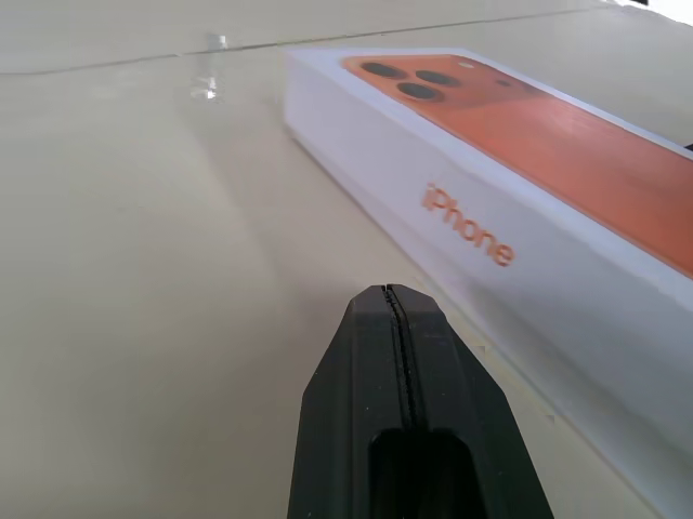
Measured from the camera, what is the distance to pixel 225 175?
146 millimetres

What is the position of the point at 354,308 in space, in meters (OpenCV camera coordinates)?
(0.002, 0.009, 0.079)

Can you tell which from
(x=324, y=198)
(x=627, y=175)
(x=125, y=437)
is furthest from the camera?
(x=324, y=198)

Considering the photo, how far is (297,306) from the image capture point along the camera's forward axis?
113 mm

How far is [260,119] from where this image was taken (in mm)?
175

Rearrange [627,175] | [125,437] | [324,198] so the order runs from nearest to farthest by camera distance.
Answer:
[125,437] → [627,175] → [324,198]

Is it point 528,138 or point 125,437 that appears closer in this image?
point 125,437

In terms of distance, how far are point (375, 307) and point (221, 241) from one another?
63 millimetres

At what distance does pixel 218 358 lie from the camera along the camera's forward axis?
3.88 inches

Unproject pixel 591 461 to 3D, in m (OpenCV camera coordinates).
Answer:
(0.055, 0.045, 0.095)

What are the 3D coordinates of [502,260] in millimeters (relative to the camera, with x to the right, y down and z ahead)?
(38, 0, 102)

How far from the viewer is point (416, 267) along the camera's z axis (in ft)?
0.424

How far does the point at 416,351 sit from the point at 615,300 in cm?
4.6

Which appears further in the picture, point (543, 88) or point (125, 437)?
point (543, 88)

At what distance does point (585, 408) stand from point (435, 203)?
61mm

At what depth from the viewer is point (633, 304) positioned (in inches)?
3.21

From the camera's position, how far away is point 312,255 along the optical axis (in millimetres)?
127

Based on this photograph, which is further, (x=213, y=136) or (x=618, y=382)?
(x=213, y=136)

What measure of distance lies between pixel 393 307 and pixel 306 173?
0.289ft

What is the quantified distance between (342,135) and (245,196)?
0.038 metres

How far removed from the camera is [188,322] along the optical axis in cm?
10.4

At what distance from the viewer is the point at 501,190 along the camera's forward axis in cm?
9.8

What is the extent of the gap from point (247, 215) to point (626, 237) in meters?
0.101
